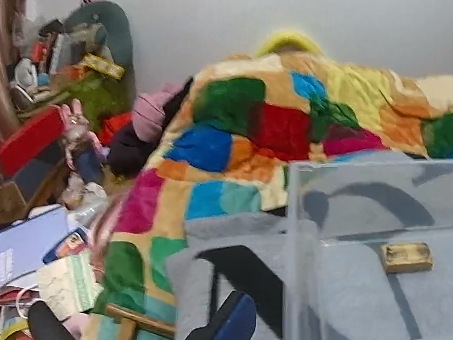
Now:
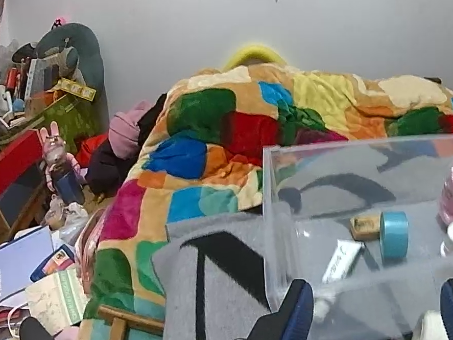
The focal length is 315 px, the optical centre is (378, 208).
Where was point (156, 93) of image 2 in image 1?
[184, 76]
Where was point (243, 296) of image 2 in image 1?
[260, 325]
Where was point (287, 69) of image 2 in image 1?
[322, 60]
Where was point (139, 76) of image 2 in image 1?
[169, 56]
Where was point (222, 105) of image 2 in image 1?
[251, 94]
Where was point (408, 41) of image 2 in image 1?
[447, 38]
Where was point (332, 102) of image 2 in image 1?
[367, 98]
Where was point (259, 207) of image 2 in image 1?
[284, 211]
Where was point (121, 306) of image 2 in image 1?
[132, 304]
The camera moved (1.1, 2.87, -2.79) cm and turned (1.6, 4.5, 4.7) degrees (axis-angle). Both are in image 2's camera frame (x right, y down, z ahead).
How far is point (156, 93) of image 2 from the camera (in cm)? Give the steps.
In image 1: (184, 76)
Lens distortion: too large to triangulate
Estimated depth ≈ 129.4 cm
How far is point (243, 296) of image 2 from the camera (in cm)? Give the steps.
In image 1: (260, 325)
Lens distortion: too large to triangulate
Estimated depth ≈ 21.9 cm
